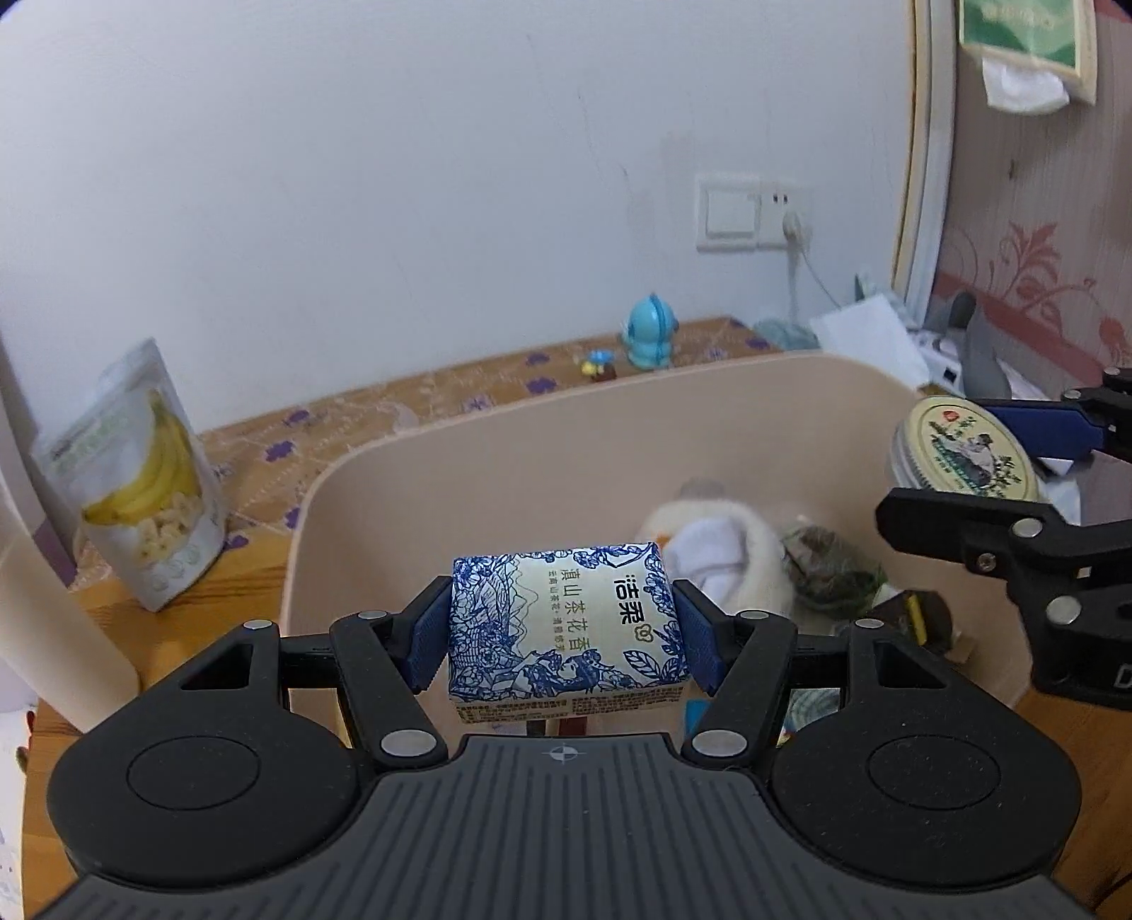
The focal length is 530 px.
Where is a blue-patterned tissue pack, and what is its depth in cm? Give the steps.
Position in the image: (556, 634)
Edge pixels: (449, 642), (678, 623)
Span in pixels = sqrt((678 - 449)^2 + (642 - 623)^2) = 230 px
Physical span: about 5.7 cm
Distance from the camera = focal length * physical span / span in pixels = 530 * 5.7 / 230 = 13.1 cm
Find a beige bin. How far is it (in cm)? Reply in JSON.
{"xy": [796, 432], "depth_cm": 27.8}
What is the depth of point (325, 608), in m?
0.169
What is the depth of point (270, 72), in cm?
30.3
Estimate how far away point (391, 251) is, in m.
0.445
